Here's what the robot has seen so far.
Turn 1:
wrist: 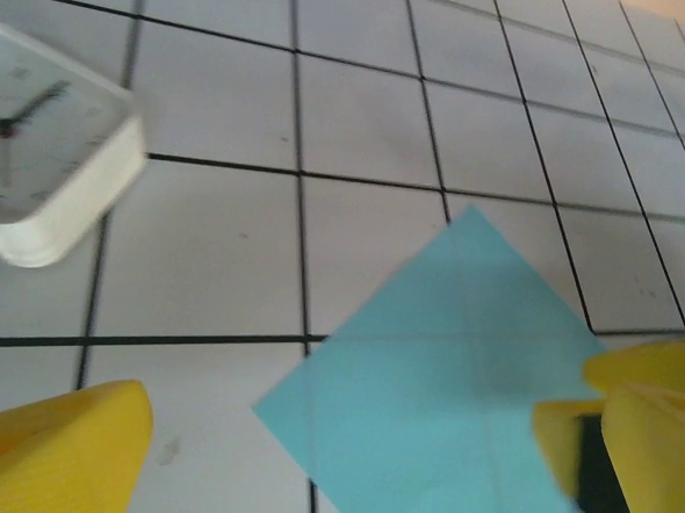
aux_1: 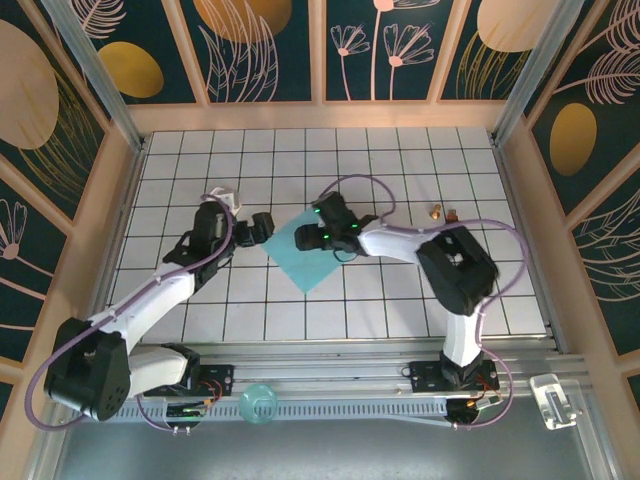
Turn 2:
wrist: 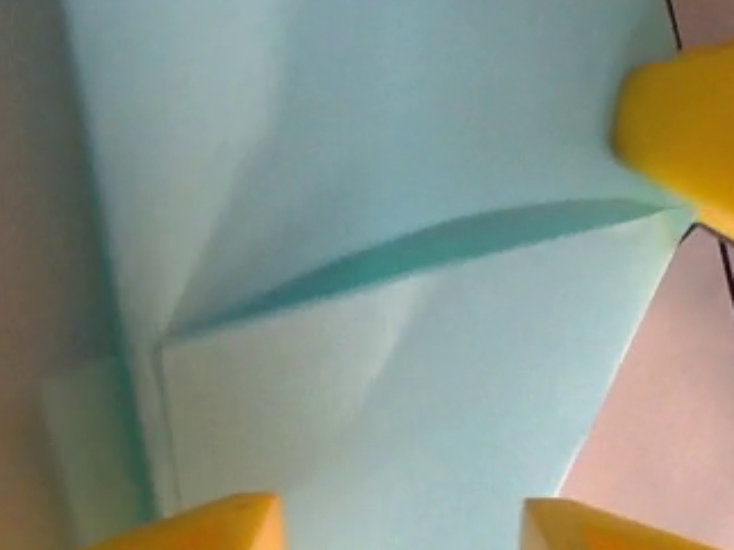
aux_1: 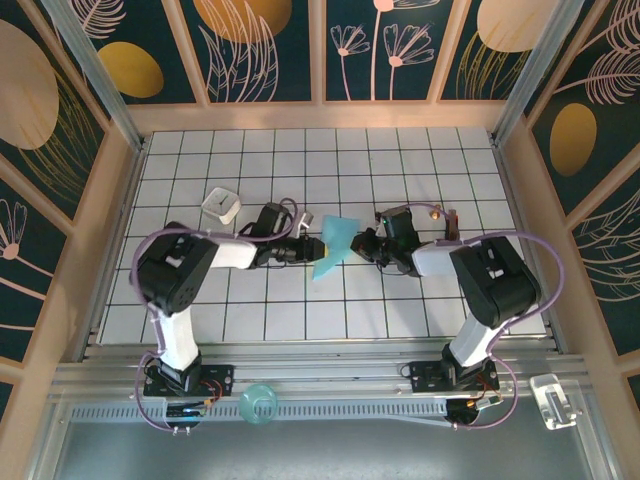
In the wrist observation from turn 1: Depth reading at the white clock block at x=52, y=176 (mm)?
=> 191 mm.
